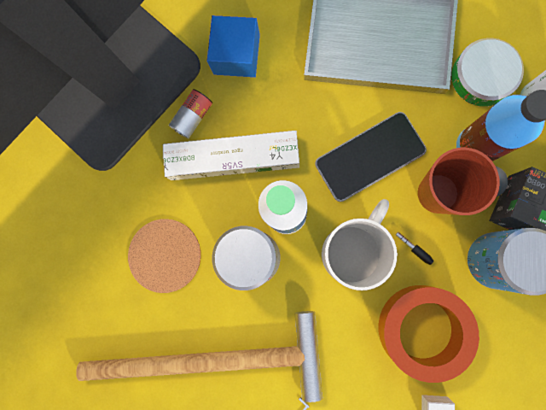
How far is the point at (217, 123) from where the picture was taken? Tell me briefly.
That's 68.1cm.
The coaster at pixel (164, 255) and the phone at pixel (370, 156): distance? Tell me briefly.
Best guess: 31.4cm.
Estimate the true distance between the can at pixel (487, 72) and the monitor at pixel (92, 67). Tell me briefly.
My estimate is 50.1cm.
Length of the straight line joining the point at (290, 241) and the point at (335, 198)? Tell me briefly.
Straight line: 8.5cm.
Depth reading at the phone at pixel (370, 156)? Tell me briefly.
I'd estimate 65.3cm.
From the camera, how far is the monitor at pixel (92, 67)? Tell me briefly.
Approximately 57.8cm.
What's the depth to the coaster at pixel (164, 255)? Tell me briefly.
Somewhere near 66.1cm.
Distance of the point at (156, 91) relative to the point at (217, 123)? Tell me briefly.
approx 9.8cm
